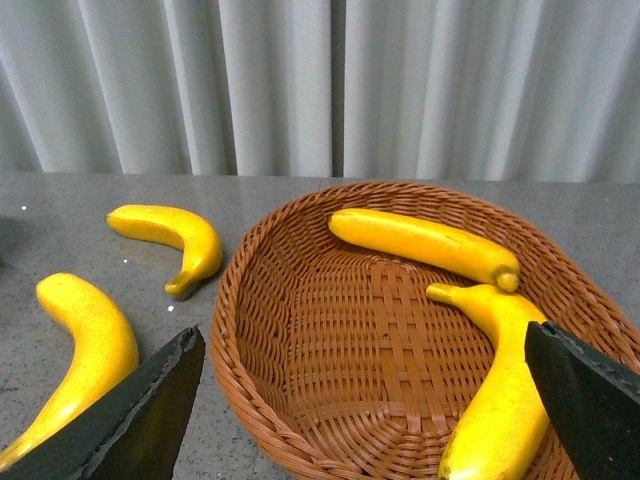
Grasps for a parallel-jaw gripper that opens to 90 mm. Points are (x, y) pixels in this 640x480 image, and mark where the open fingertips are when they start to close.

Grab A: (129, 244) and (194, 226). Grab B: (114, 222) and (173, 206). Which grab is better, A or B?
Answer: A

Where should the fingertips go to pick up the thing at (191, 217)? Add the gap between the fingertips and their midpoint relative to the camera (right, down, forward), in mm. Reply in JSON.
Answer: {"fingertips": [[149, 255], [221, 230]], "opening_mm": 86, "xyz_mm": [-149, -3, 445]}

